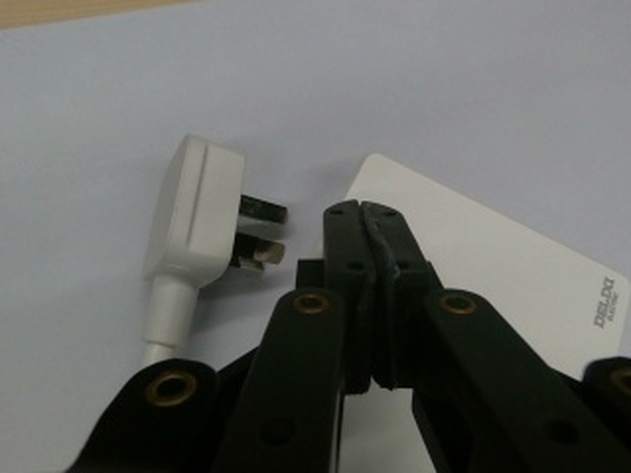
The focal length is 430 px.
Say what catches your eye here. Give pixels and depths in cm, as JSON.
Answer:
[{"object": "white plug", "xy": [198, 209], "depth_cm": 10.5}]

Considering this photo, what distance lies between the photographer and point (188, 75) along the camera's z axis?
15.6 centimetres

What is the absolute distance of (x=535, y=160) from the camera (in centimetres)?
15.6

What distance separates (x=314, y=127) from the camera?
0.504 ft

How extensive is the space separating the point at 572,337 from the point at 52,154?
0.166 meters

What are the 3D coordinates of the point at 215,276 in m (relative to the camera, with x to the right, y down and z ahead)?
(-0.025, 0.010, 0.107)

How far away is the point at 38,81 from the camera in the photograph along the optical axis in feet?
0.492

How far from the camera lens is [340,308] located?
0.232 ft

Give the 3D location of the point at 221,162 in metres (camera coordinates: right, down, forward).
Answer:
(-0.024, -0.019, 0.111)

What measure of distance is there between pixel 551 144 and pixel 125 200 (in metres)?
0.153

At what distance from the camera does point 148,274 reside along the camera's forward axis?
0.113 metres

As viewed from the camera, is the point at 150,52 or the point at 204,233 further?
the point at 150,52

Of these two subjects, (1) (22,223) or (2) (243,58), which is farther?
(2) (243,58)

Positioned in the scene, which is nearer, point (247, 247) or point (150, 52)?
point (247, 247)

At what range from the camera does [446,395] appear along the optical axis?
2.66 inches

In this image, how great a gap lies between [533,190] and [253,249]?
0.103m

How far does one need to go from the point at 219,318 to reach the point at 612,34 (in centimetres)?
20.1

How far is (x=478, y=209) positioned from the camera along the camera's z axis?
121 mm
